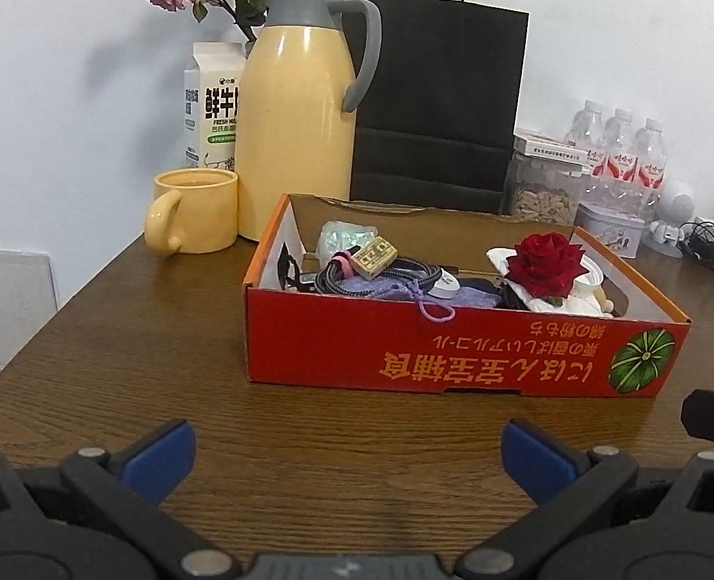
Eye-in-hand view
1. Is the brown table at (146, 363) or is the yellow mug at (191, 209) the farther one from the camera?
It would be the yellow mug.
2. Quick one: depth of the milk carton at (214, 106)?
Estimated at 55.7cm.
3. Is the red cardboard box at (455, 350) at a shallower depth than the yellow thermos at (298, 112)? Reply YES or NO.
YES.
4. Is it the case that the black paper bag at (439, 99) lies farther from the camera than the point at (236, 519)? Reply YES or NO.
YES.
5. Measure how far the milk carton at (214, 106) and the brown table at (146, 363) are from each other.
About 37.0cm apart.
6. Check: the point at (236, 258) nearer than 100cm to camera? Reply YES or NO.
YES.
